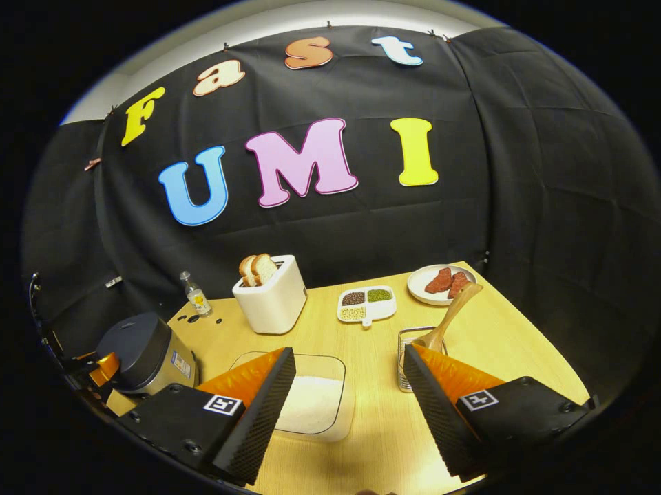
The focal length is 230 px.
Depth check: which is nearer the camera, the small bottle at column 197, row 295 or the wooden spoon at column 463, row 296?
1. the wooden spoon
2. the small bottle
1
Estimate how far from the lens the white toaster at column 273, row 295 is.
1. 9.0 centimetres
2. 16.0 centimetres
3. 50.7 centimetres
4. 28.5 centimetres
3
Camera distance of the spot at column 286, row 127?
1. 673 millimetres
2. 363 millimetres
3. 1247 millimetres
1
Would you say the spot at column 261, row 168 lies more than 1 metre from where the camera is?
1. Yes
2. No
2
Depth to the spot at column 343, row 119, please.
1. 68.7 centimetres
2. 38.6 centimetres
1
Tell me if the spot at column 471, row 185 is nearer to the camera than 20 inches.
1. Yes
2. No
2
